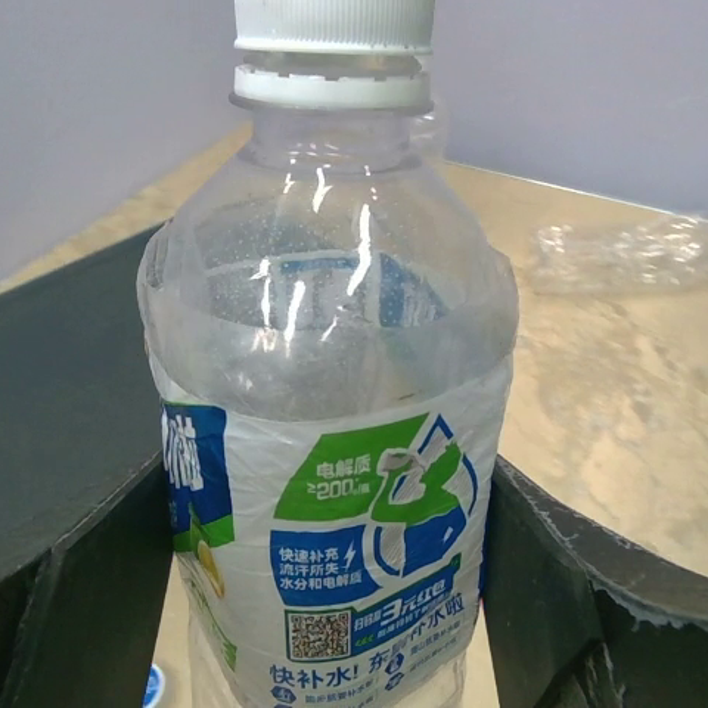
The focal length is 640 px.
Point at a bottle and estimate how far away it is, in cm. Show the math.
Location: (661, 254)
Opposite edges: (648, 223), (652, 288)
Apparent size = √((652 − 648)² + (288 − 223)²) = 65 px
Physical size ≈ 5.8 cm
Distance = focal length × physical size ÷ apparent size = 640 × 5.8 ÷ 65 = 57.1 cm
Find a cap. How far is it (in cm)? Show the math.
Location: (384, 28)
Opposite edges: (238, 28), (431, 28)
Apparent size = 431 − 238 = 193 px
Physical size ≈ 2.8 cm
Distance = focal length × physical size ÷ apparent size = 640 × 2.8 ÷ 193 = 9.3 cm
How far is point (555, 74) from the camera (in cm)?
68.4
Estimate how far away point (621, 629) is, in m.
0.062
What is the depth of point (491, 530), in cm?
11.9
